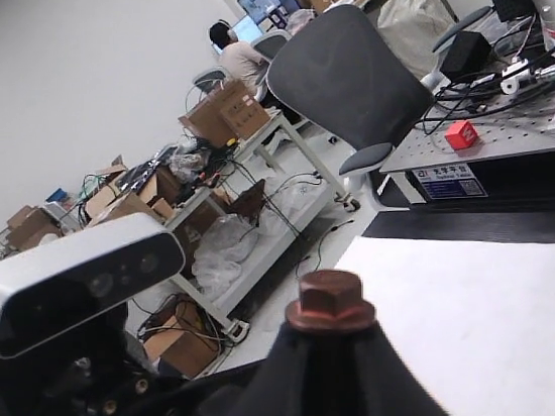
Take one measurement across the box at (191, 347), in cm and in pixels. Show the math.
Actual size ≈ 27.2 cm
Edge pixels: (164, 324), (210, 363)
Size in the image = √((210 - 164)² + (363 - 324)²) = 60 px
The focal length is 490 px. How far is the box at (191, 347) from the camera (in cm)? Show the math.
Depth = focal length · actual size / size in the image = 490 · 27.2 / 60 = 222.1 cm
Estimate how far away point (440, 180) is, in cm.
76.9
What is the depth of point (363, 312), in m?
0.105
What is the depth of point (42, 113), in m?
3.595
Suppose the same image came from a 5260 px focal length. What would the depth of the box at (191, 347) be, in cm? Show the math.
Depth = focal length · actual size / size in the image = 5260 · 27.2 / 60 = 2384.5 cm
